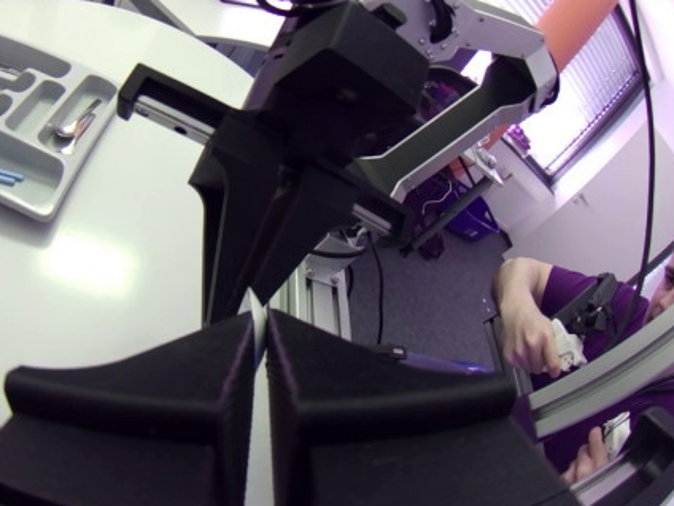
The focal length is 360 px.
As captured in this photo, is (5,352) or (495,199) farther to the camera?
(495,199)

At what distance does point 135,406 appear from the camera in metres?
0.035

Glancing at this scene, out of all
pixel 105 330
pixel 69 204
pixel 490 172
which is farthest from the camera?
pixel 490 172

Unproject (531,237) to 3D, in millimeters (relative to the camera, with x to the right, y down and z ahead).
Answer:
(1976, -108, 3251)

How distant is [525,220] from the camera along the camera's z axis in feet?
11.279

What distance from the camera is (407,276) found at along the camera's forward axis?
2.065m

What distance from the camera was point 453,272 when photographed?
97.12 inches

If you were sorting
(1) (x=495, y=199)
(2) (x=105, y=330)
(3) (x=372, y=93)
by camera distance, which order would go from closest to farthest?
1. (3) (x=372, y=93)
2. (2) (x=105, y=330)
3. (1) (x=495, y=199)

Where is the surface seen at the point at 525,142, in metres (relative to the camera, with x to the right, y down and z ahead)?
(1.669, -0.884, 2.709)

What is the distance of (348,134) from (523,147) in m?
3.177

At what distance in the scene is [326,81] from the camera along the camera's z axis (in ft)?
0.397

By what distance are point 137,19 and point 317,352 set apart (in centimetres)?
92.0

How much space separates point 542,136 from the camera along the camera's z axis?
292.1 cm

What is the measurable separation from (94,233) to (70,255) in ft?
0.139

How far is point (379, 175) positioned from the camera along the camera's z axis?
0.411 meters

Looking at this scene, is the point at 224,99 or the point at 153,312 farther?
the point at 224,99

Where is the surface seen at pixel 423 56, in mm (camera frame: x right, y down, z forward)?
(36, -73, 121)

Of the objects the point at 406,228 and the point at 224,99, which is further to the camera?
the point at 224,99

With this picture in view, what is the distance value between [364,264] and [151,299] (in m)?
1.551

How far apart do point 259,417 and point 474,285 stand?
8.242 ft

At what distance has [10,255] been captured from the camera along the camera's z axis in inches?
9.90

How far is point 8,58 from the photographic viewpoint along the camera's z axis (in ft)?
1.055

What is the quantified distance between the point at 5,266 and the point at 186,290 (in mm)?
206
